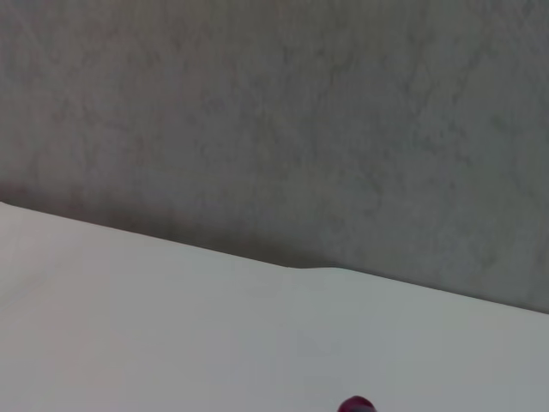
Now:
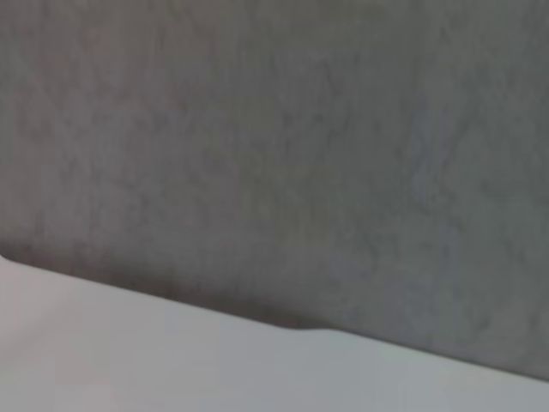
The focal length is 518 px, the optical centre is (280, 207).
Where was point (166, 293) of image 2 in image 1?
[167, 235]
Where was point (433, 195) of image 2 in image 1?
[440, 126]
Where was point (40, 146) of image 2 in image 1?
[29, 84]
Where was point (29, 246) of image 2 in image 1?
[25, 189]
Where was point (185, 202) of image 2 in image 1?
[182, 141]
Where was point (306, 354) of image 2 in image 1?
[309, 292]
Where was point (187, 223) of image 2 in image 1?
[185, 163]
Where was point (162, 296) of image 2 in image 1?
[163, 237]
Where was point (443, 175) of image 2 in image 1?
[451, 105]
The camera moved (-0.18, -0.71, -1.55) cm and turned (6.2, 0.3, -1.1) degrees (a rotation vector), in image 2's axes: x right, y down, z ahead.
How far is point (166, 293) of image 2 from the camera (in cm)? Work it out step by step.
In image 1: (167, 235)
Lens distortion: small
With the camera's turn undone = (167, 235) rotated by (-6.2, -0.3, 1.1) degrees = (162, 290)
Disparity in x = 162 − 166 = -4 px, too small to triangulate
Estimated depth ≈ 57.3 cm
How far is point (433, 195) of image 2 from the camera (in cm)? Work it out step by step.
In image 1: (440, 126)
Lens distortion: small
With the camera's turn undone = (440, 126) rotated by (-6.2, -0.3, 1.1) degrees = (436, 186)
Disparity in y = 186 − 195 = -9 px, too small to triangulate
Estimated depth ≈ 48.1 cm
